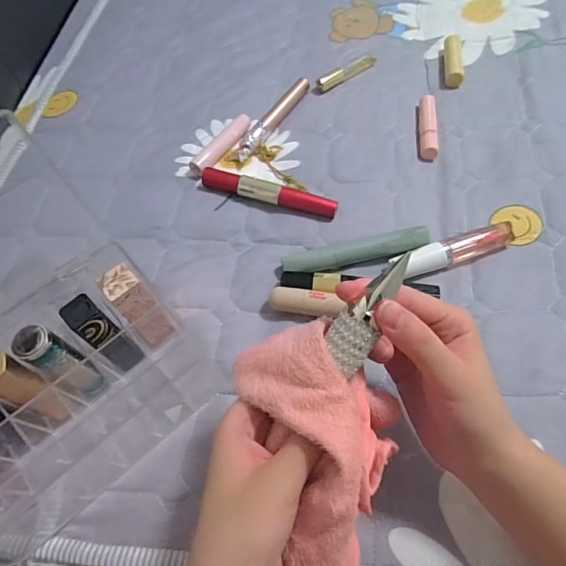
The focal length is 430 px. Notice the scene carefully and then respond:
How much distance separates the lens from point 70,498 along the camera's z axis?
0.30 metres

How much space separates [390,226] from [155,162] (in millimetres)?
243

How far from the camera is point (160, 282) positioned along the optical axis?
0.37 metres

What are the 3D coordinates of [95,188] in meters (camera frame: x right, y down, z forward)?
(-0.188, -0.095, 0.430)

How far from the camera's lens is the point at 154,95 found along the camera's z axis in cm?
48.5

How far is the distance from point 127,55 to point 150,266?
12.07 inches

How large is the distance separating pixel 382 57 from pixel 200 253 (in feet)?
1.06

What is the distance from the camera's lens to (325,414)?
20.5cm

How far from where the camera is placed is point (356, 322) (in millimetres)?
211

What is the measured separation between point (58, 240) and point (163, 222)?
98 mm

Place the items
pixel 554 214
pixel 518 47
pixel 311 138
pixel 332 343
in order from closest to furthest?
pixel 332 343 < pixel 554 214 < pixel 311 138 < pixel 518 47

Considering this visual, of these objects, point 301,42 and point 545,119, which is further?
point 301,42

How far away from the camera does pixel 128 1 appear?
58.4cm

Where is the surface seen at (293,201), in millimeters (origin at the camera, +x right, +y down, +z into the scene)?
(9, -74, 389)

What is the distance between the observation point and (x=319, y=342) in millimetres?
217

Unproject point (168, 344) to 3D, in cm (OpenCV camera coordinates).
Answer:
(-9.0, 4.9, 33.9)

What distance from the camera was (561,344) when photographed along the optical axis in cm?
32.2

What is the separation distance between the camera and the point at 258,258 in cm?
37.8

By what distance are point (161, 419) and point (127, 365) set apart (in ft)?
0.16

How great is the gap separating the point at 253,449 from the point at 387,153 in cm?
32.4

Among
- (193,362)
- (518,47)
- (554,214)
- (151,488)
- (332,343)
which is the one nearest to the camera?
(332,343)

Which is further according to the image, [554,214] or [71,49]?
[71,49]

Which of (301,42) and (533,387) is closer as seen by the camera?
(533,387)
